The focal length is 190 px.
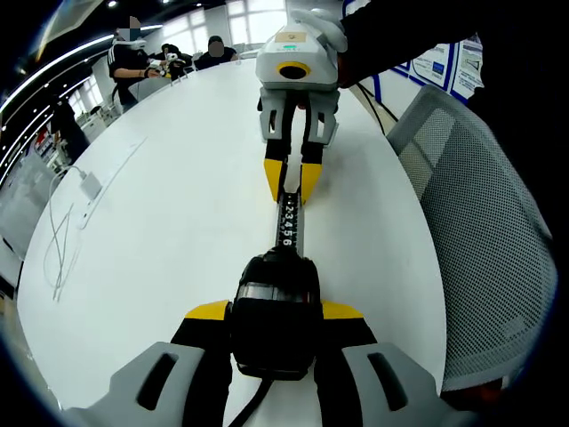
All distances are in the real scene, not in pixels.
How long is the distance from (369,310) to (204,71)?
1642 millimetres

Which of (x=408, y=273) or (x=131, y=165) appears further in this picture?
(x=131, y=165)

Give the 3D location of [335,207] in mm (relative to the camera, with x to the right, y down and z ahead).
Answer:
(66, -10, 216)

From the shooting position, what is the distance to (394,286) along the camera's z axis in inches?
6.20

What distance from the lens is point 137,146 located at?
362 mm

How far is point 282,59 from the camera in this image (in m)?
0.111

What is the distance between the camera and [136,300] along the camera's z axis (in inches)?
5.96

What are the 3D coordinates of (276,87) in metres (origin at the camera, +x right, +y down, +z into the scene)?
(-0.004, -0.136, 0.166)

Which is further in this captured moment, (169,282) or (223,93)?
(223,93)

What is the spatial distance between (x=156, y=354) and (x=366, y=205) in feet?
0.786

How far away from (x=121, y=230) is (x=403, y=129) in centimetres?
50.8

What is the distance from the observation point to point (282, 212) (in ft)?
0.676

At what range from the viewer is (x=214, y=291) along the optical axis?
163 mm

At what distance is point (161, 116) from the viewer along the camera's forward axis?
0.469 meters

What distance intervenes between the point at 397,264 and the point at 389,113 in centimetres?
281.4

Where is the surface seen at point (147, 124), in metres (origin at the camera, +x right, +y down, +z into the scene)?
(-0.441, -0.306, 0.457)

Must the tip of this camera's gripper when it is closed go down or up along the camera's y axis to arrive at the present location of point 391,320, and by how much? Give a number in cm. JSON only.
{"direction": "down", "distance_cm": 4.4}

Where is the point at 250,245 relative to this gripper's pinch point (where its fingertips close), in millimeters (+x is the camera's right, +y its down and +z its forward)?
(-34, -29, 76)

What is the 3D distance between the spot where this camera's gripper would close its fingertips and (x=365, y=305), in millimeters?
89

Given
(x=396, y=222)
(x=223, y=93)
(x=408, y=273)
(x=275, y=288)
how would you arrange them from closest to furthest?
(x=275, y=288)
(x=408, y=273)
(x=396, y=222)
(x=223, y=93)

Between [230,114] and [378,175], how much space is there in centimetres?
35.2

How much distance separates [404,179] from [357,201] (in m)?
0.106

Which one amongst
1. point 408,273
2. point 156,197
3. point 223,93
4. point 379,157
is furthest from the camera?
point 223,93

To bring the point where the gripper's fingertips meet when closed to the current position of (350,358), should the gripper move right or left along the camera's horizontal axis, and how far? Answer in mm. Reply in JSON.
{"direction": "right", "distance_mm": 23}

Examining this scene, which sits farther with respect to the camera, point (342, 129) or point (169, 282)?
point (342, 129)

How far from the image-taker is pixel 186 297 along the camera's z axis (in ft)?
0.517

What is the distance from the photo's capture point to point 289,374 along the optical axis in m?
0.069
